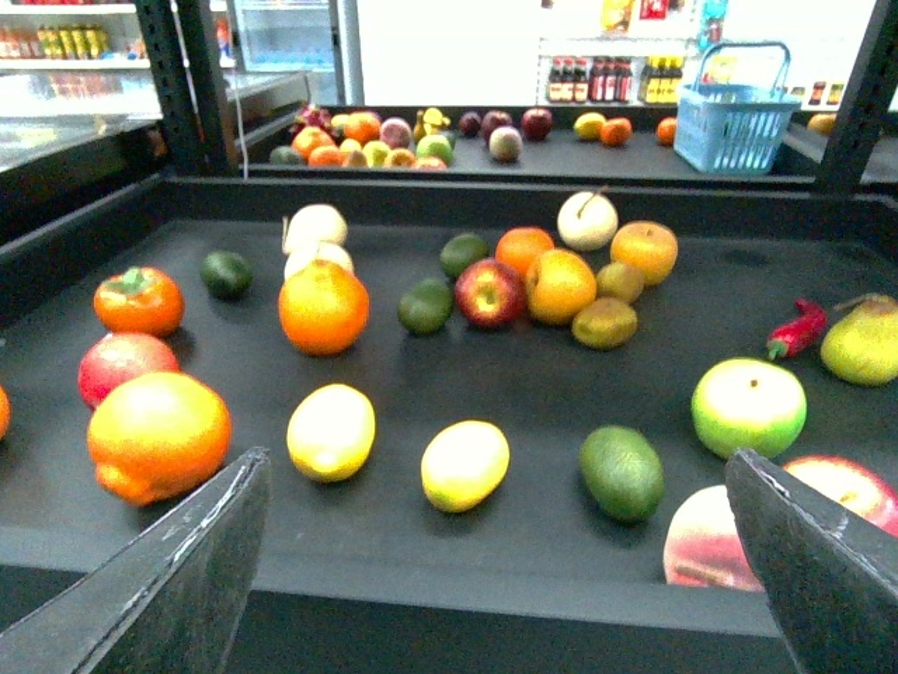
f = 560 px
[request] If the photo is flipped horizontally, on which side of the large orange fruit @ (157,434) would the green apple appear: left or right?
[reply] left
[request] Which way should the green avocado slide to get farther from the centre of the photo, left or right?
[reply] right
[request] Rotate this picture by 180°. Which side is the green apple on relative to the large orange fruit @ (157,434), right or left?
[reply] left
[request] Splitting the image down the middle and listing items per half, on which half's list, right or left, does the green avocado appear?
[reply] right
